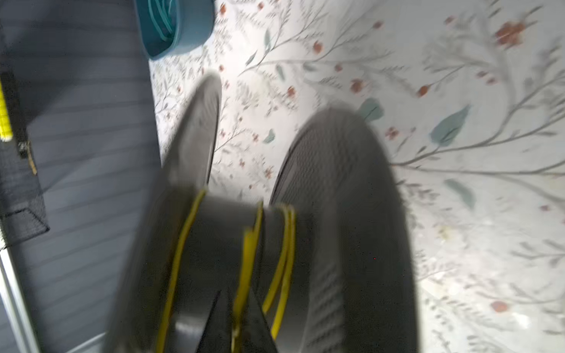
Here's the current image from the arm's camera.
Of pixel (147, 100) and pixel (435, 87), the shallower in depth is pixel (435, 87).
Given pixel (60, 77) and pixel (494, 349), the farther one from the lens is pixel (60, 77).
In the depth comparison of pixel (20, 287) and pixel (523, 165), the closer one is pixel (523, 165).
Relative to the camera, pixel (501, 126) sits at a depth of 18.9 cm.
